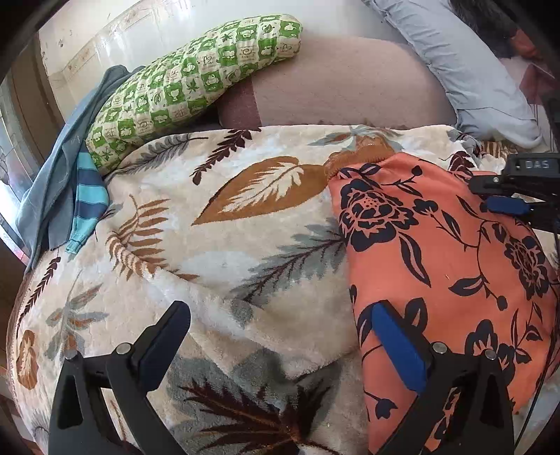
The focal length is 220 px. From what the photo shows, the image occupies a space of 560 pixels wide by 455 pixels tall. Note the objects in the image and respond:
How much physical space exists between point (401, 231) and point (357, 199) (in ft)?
0.158

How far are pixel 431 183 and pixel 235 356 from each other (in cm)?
21.9

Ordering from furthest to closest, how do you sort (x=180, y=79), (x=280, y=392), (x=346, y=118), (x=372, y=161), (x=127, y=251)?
(x=346, y=118)
(x=180, y=79)
(x=127, y=251)
(x=372, y=161)
(x=280, y=392)

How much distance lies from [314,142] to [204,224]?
0.215 m

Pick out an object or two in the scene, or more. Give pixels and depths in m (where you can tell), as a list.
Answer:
- leaf-patterned blanket [217,238]: 0.217 m
- mauve cushion [343,84]: 0.335 m
- pale blue pillow [466,60]
- green checked pillow [189,88]: 0.293 m

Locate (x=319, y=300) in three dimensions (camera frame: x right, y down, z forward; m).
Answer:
(0.031, 0.046, 0.160)

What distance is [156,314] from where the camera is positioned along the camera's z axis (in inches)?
6.55

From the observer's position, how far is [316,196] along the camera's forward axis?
0.234m

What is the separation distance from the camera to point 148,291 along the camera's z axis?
18.2 cm

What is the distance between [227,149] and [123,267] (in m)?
0.246

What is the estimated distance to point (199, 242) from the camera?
0.712 feet

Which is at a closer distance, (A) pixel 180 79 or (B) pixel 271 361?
(B) pixel 271 361

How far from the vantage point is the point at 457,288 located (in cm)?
9.7

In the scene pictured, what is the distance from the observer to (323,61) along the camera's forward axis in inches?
12.49

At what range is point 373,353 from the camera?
94 mm

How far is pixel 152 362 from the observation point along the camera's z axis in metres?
0.063

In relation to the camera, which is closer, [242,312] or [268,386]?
[268,386]

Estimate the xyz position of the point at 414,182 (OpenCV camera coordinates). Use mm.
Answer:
(126, -55, 165)
